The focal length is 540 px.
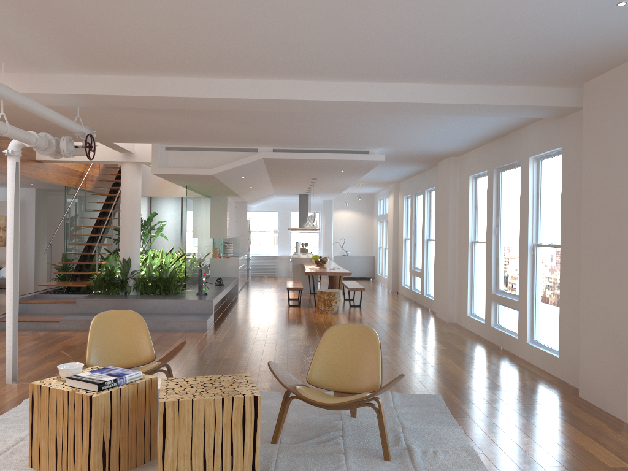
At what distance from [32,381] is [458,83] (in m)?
4.83

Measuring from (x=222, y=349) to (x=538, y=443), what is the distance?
389 cm

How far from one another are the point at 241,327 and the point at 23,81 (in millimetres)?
4588

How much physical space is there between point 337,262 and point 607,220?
501 inches

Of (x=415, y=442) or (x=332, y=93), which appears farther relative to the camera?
(x=332, y=93)

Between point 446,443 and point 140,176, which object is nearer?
point 446,443

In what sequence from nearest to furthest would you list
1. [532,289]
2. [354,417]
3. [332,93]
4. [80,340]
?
[354,417]
[332,93]
[532,289]
[80,340]

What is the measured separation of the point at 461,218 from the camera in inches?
340

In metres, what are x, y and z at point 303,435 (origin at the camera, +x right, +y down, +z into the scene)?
(-0.08, 1.41, 3.82)

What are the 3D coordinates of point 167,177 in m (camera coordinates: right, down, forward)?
(-2.27, -0.90, 8.45)

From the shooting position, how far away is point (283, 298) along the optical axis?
39.0 ft

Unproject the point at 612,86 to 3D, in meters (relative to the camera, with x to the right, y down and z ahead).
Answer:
(2.43, -1.22, 4.43)

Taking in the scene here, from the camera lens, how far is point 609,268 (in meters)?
4.43

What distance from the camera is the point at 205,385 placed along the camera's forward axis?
127 inches

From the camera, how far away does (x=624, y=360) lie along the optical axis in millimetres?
4229

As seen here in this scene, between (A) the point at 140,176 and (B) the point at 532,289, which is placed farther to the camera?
(A) the point at 140,176

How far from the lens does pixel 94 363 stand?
4.38 m

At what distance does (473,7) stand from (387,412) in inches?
118

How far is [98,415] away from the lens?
9.86 feet

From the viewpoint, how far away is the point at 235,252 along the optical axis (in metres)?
15.3

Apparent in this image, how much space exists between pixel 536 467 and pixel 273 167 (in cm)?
666

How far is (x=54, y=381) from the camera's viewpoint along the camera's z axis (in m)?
3.27

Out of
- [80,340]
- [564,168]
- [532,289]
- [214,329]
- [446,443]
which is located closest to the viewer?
[446,443]
